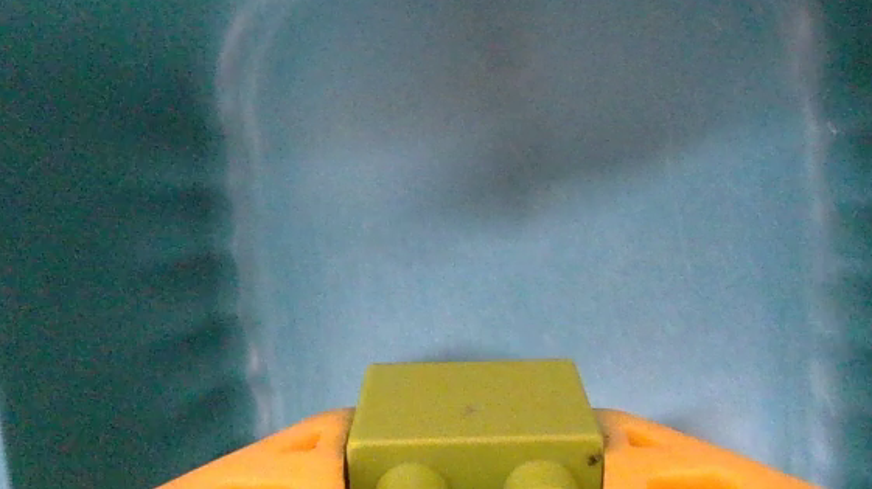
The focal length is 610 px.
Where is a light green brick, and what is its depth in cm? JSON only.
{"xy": [476, 457], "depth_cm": 7.1}
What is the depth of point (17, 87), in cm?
9.5
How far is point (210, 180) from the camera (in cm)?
14.0
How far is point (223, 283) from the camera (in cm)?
14.1
